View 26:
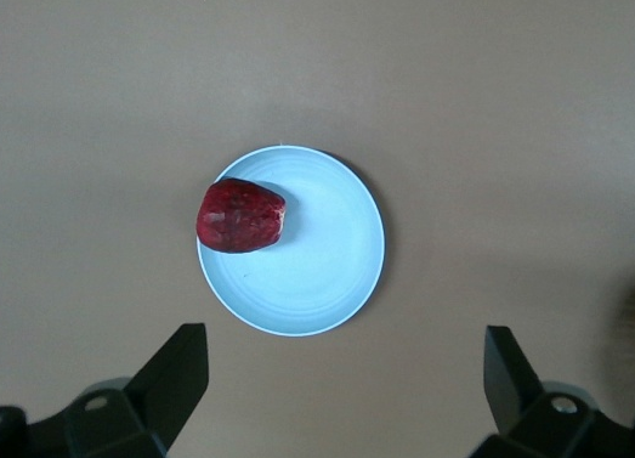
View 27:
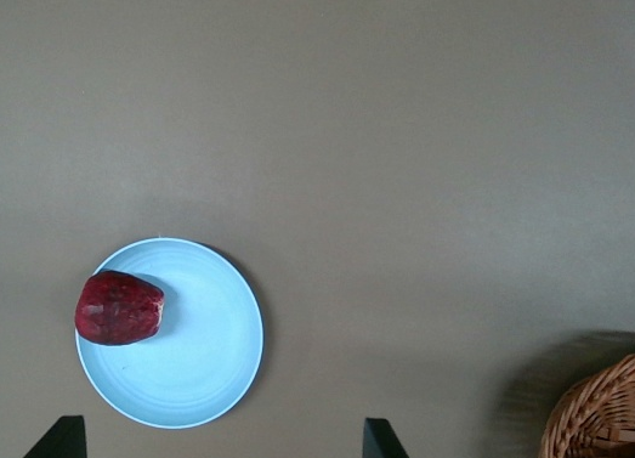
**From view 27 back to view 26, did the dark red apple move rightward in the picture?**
yes

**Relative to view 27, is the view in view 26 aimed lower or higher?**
lower

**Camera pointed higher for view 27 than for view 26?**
yes

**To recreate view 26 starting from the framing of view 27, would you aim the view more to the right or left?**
left

